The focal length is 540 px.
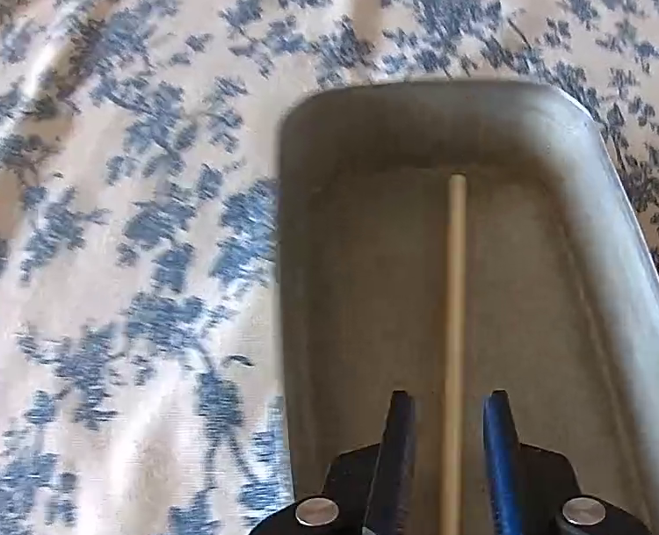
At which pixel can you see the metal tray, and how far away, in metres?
(637,292), 0.163 metres

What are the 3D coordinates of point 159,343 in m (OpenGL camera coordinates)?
(-0.071, -0.030, -0.214)

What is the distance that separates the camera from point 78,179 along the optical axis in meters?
0.264

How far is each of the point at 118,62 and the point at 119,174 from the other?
102 millimetres

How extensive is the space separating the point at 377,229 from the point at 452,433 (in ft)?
0.300

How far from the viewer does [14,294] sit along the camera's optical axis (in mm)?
231

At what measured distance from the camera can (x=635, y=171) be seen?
241mm

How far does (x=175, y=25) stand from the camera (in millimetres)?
328

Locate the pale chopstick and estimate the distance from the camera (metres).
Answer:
(454, 345), 0.198 metres

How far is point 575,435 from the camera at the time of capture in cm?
17.9

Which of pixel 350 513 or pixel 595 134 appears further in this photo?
pixel 595 134

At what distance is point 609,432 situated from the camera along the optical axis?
0.583ft

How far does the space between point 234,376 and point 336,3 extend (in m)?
0.247

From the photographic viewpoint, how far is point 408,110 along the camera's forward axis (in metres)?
0.213

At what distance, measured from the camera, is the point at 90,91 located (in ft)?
0.979

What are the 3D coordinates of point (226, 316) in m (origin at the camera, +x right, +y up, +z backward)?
(-0.042, -0.019, -0.215)

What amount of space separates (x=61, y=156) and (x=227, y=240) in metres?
0.126

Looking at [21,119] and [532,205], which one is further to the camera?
[21,119]

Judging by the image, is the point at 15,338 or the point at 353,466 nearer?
the point at 353,466
